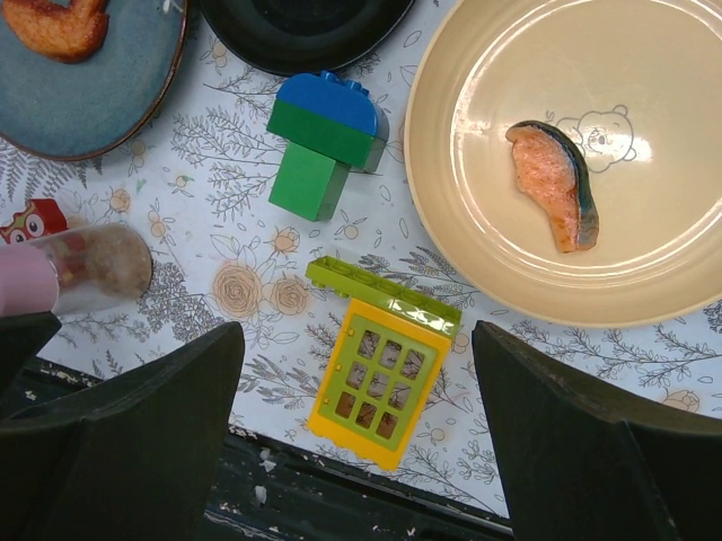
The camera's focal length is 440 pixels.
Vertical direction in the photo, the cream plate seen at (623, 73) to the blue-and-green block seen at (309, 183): down.
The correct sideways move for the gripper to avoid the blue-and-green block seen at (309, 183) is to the right.
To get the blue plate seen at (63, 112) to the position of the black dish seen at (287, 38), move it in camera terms 17 centimeters to the right, 2 centimeters up and 5 centimeters back.
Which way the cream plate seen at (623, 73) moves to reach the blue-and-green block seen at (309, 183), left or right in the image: left.
